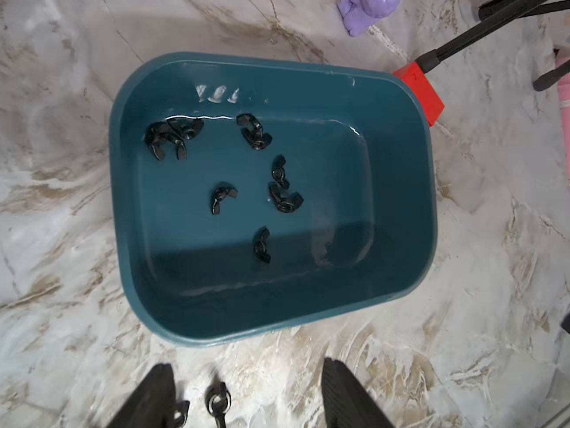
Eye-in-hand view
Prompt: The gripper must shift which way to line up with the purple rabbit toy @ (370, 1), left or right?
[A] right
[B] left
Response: A

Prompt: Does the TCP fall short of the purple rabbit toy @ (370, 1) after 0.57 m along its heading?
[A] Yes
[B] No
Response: B

